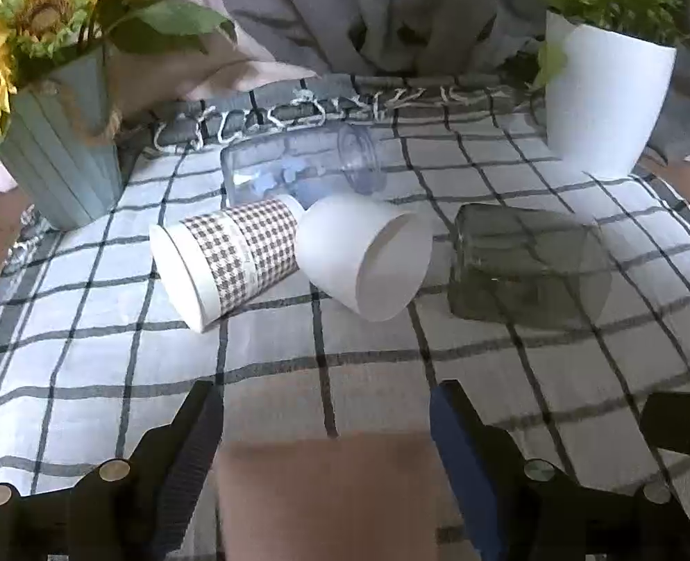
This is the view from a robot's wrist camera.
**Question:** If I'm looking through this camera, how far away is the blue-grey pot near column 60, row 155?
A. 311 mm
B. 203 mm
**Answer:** A

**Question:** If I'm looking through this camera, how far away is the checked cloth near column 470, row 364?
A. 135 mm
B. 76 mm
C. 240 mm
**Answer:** C

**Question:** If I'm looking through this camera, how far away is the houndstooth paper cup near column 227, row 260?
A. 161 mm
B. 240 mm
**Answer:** B

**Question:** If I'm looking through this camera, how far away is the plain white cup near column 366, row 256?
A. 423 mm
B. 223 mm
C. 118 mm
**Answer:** B

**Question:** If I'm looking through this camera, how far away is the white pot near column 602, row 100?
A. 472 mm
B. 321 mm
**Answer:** B

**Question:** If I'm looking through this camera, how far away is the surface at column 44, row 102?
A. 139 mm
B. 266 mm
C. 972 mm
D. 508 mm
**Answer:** B

